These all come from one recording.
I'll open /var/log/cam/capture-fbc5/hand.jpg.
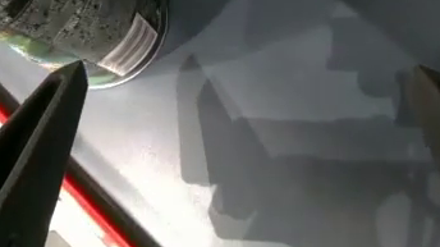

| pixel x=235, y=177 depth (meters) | 0.21 |
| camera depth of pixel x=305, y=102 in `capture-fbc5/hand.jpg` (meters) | 0.21 |
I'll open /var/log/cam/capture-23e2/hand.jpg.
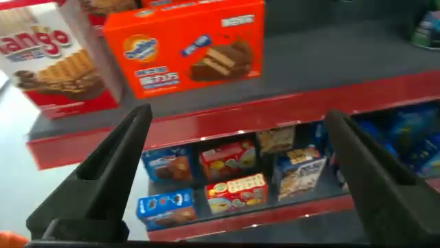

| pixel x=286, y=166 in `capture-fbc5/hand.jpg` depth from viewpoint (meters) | 0.21 |
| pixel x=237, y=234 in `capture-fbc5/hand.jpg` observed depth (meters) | 0.20 |
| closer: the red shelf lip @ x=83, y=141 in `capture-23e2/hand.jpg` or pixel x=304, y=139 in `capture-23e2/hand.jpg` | red shelf lip @ x=83, y=141 in `capture-23e2/hand.jpg` |
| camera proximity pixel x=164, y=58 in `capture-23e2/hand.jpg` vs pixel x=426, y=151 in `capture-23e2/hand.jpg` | pixel x=164, y=58 in `capture-23e2/hand.jpg` |
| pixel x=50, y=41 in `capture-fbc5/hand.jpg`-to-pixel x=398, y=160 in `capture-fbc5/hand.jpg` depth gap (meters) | 0.07 |
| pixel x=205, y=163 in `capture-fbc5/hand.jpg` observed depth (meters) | 0.21 |
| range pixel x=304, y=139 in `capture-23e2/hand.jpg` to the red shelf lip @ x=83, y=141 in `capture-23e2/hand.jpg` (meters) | 0.58 |
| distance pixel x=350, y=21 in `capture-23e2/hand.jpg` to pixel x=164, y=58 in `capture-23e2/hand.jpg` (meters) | 0.31 |
